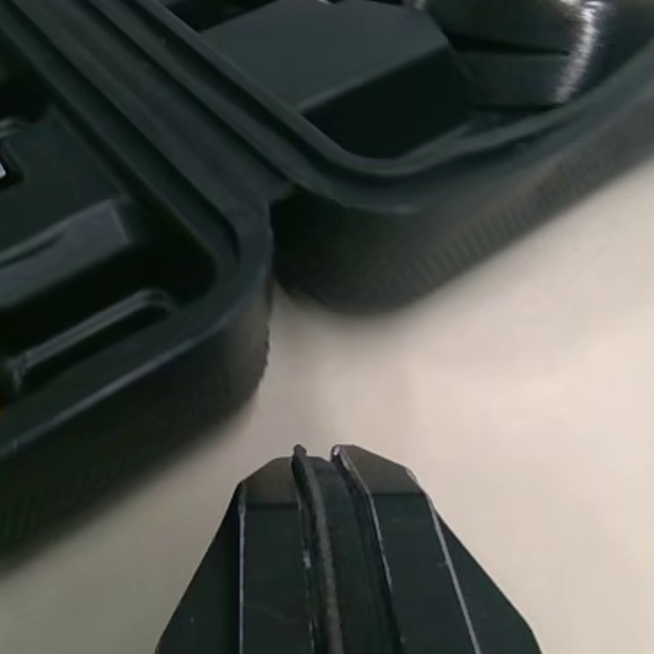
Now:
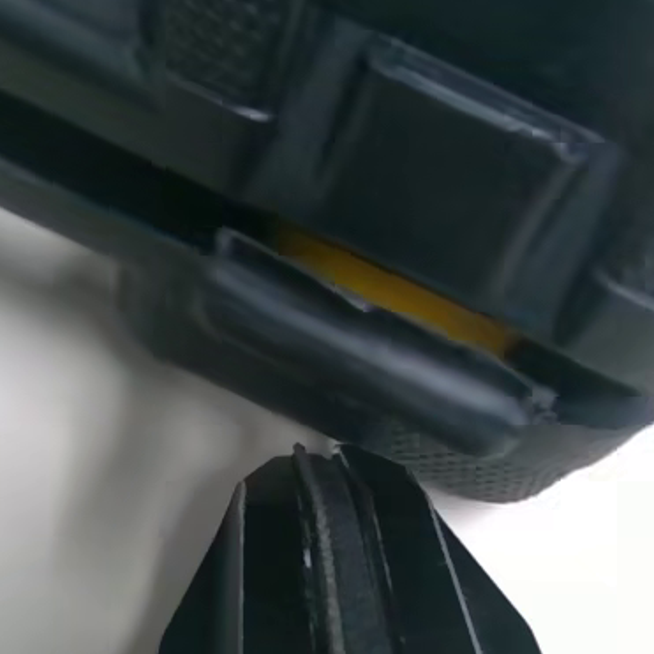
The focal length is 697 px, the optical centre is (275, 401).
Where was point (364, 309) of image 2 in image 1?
moved
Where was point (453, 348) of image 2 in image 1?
moved
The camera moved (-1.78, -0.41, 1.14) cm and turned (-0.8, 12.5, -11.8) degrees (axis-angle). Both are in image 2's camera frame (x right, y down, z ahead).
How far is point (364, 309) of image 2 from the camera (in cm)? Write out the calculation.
Same point in image 1: it moved, so can't triangulate
Depth ≈ 6.3 cm
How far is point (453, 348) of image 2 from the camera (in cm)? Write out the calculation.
Same point in image 1: it moved, so can't triangulate
Depth ≈ 6.5 cm
